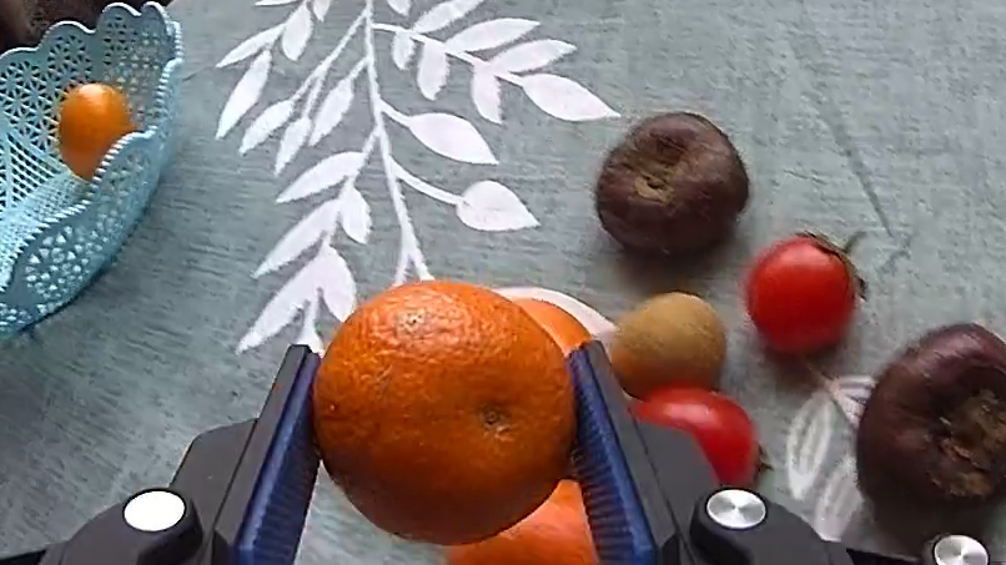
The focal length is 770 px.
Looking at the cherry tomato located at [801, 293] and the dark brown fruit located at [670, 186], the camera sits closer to the cherry tomato.
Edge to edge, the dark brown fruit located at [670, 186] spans four centimetres.
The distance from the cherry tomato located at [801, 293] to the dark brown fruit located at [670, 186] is five centimetres.
